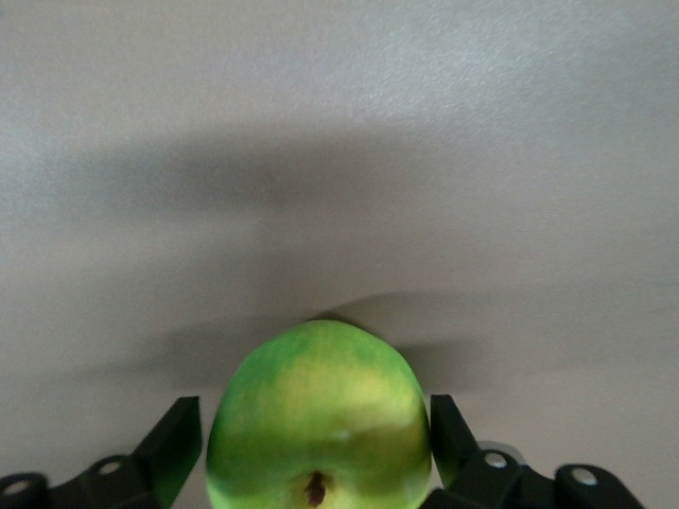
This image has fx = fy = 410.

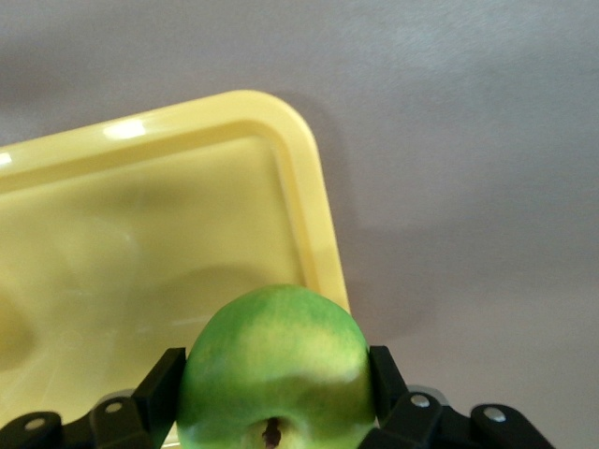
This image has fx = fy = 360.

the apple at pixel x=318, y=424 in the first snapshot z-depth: 5 in
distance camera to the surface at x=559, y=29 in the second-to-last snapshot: 6 in
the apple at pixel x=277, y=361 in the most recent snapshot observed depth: 5 in
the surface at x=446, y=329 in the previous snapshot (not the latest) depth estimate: 7 in
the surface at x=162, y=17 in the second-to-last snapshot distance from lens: 6 in
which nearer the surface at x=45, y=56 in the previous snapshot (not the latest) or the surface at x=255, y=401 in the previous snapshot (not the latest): The surface at x=255, y=401 in the previous snapshot (not the latest)
